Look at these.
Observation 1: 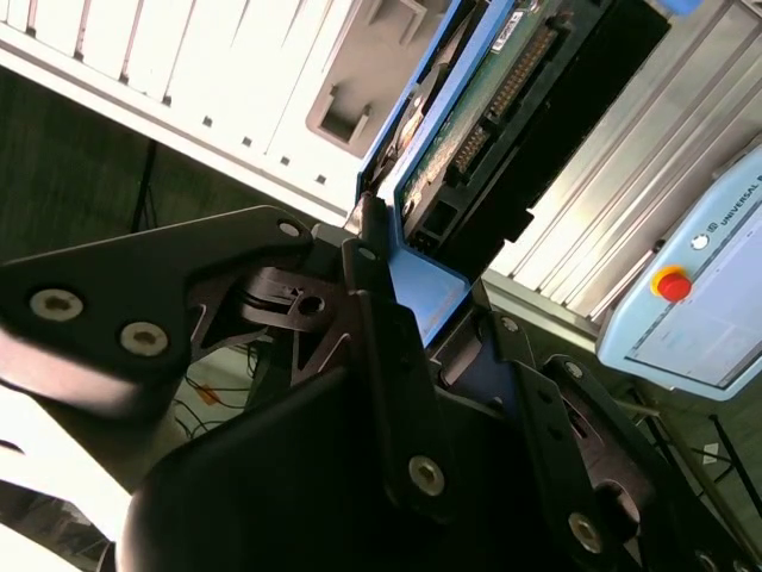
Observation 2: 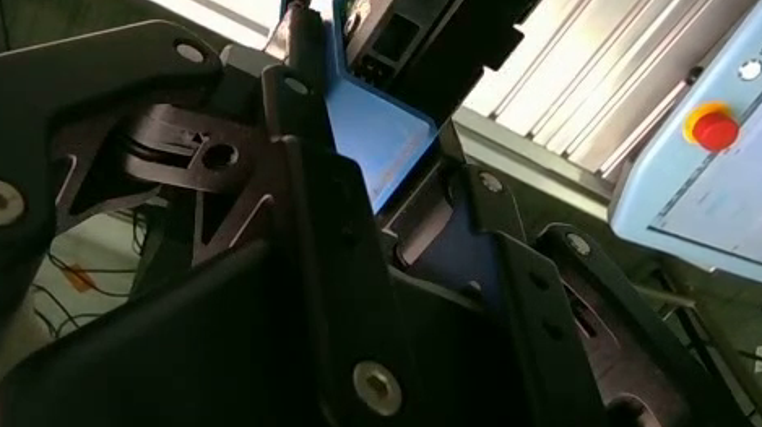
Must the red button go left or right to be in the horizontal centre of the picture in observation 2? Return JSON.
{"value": "left"}
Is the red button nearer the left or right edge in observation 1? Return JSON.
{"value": "right"}
